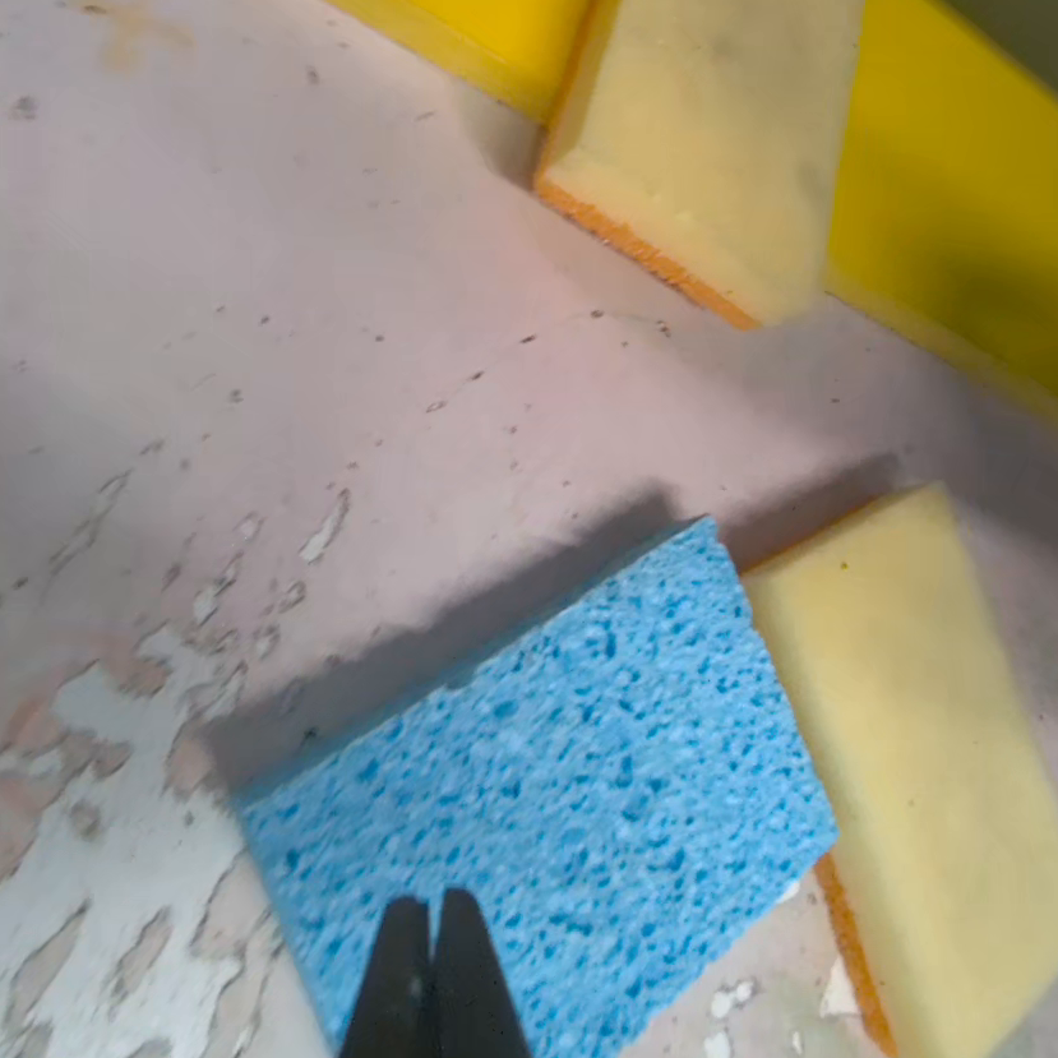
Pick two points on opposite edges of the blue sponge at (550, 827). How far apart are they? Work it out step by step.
Real span ≈ 7.7 cm
Endpoints: (458, 675), (659, 1008)
Span in pixels = sqrt((659 - 458)^2 + (1008 - 675)^2) = 389 px
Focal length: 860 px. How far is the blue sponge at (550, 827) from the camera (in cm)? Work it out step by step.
Depth = focal length * real span / span in pixels = 860 * 7.7 / 389 = 17.0 cm
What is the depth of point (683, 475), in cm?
21.9
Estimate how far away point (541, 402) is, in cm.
20.4
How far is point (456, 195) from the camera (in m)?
0.203
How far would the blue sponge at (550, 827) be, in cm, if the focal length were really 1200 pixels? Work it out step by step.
Depth = focal length * real span / span in pixels = 1200 * 7.7 / 389 = 23.8 cm
